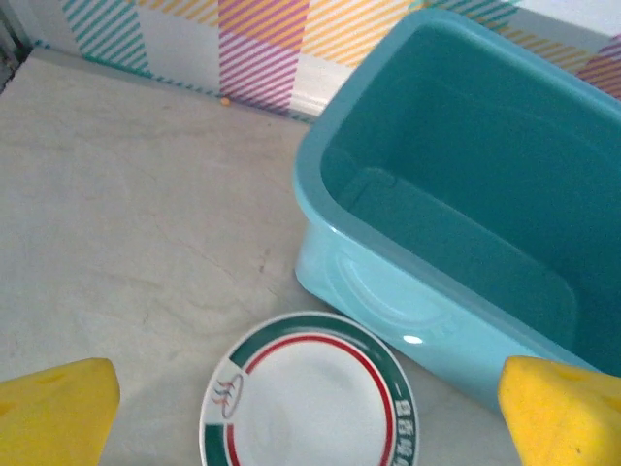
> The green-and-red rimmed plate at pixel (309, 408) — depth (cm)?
The camera is separated from the green-and-red rimmed plate at pixel (309, 408) by 33.0 cm.
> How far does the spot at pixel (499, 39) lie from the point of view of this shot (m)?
The spot at pixel (499, 39) lies at roughly 0.294 m from the camera.
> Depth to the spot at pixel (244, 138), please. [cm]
The z-distance from the camera to the spot at pixel (244, 138) is 43.7 cm.
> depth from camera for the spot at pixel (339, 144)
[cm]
The distance between the lens and the spot at pixel (339, 144) is 25.7 cm.
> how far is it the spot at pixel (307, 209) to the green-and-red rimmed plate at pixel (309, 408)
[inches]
The straight-line distance between the spot at pixel (307, 209) and the green-and-red rimmed plate at pixel (309, 408) is 8.1 in.
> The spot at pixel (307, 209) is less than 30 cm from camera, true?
yep
